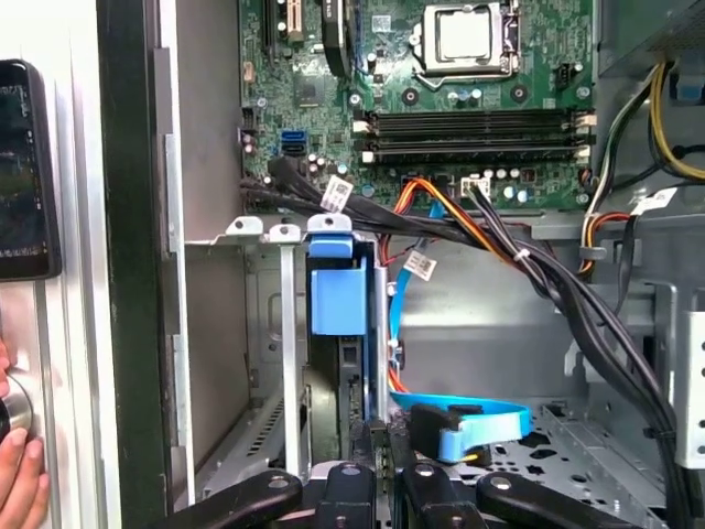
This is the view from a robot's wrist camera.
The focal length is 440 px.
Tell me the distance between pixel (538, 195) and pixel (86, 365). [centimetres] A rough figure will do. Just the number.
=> 37
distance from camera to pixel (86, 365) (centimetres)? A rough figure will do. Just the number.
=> 35
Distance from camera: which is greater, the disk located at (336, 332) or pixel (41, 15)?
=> pixel (41, 15)
